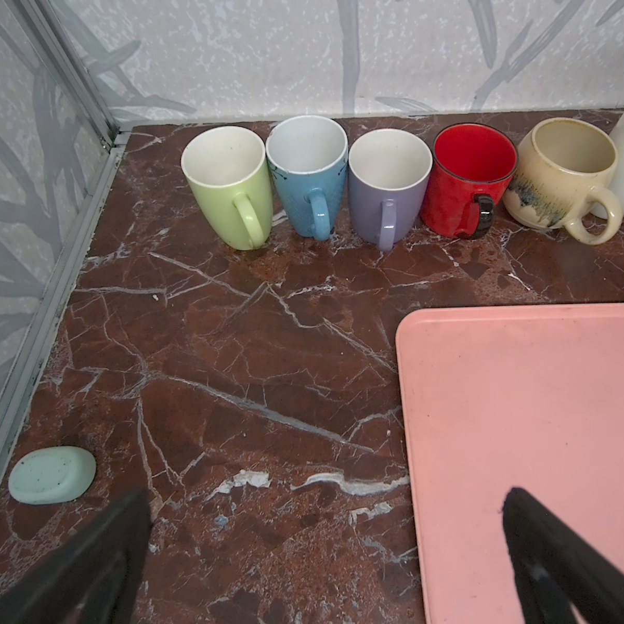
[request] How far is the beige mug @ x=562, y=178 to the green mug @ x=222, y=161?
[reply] 350 millimeters.
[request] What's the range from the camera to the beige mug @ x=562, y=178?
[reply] 348 millimeters.
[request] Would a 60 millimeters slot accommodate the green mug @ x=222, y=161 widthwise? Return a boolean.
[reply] False
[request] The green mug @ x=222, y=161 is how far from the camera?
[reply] 379 millimeters.
